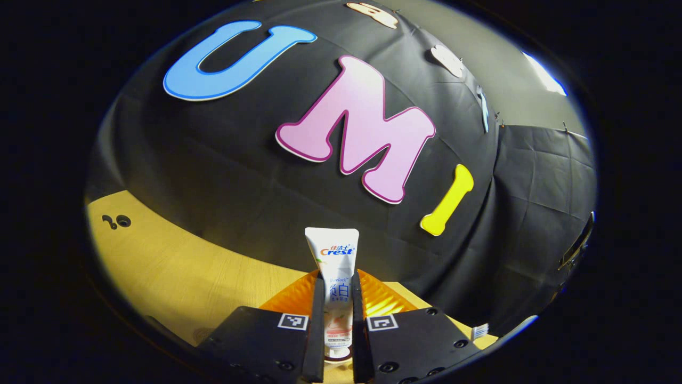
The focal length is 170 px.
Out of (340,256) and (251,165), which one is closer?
(340,256)

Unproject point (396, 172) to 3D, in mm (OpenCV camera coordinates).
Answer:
(137, -65, 401)

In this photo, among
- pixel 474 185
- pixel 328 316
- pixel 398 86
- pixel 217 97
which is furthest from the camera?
pixel 474 185

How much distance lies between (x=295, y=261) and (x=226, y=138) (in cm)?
36.9

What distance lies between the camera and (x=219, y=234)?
0.324 metres

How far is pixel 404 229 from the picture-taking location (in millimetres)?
481

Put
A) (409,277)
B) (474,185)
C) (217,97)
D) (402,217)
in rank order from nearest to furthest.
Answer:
1. (217,97)
2. (402,217)
3. (474,185)
4. (409,277)

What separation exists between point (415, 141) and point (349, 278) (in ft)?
1.331

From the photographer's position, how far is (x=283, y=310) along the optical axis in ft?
0.232

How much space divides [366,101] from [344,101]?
0.051 m

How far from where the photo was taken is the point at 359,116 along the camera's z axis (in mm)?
323

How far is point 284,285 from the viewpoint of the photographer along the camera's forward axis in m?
0.350

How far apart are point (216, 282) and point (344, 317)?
0.292 m

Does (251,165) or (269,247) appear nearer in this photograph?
(251,165)

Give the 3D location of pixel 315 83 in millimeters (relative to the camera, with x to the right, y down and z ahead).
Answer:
(-52, -254, 269)

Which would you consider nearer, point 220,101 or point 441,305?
point 220,101

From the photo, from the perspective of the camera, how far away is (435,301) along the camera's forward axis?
0.654 metres

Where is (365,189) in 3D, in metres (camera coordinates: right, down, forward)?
(0.057, -0.016, 0.389)

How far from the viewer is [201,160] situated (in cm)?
24.6

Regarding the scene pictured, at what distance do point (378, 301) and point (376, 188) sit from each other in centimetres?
33.1

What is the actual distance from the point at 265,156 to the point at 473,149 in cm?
69.1

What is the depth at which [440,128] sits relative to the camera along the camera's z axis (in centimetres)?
41.2

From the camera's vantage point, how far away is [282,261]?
1.315ft
